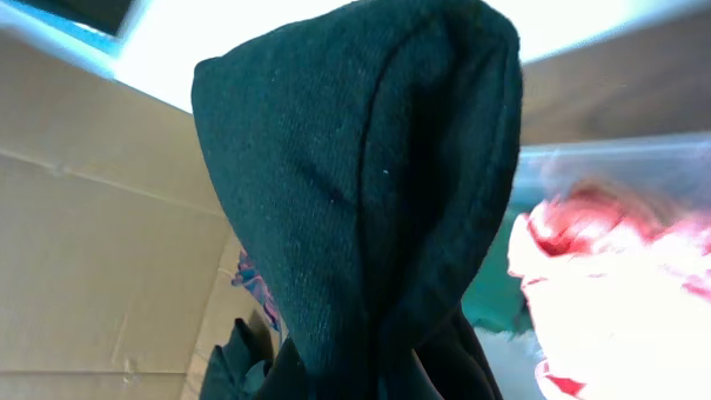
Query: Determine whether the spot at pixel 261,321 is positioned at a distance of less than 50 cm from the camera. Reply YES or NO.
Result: NO
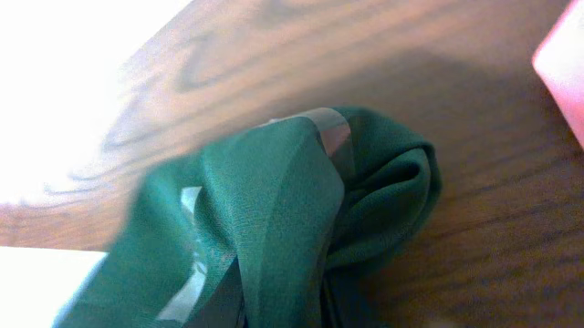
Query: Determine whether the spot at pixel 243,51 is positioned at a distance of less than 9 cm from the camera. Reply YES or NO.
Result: NO
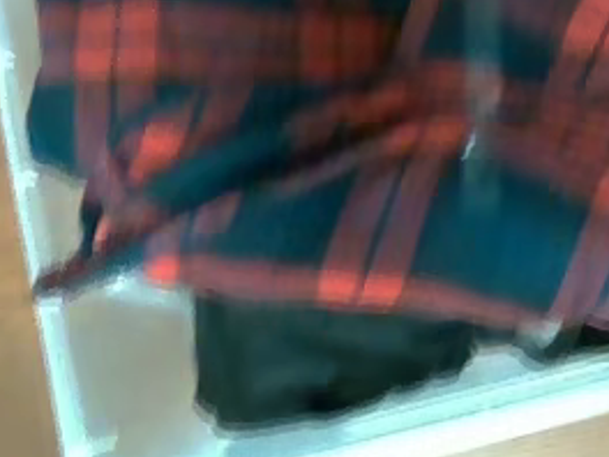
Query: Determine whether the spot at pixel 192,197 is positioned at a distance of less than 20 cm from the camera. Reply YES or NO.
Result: NO
